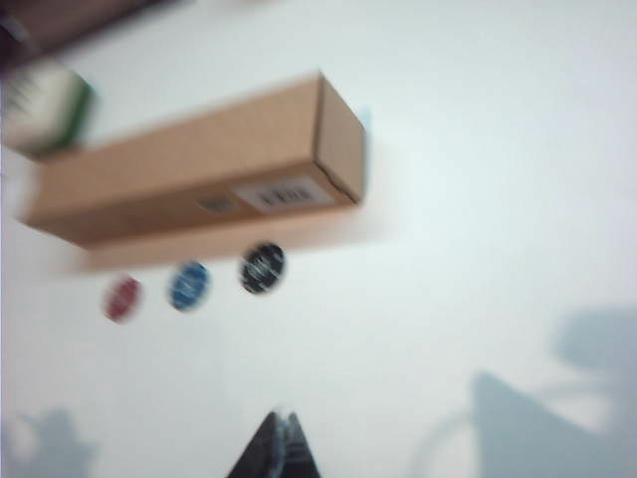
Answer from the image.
Judging by eye, the long brown rectangular box @ x=200, y=164 is 30 centimeters from the camera.
The distance separating the black chip @ x=262, y=267 from the fingertips is 23 centimeters.
The lateral move that lines the hand up with the long brown rectangular box @ x=200, y=164 is 8 centimeters left.
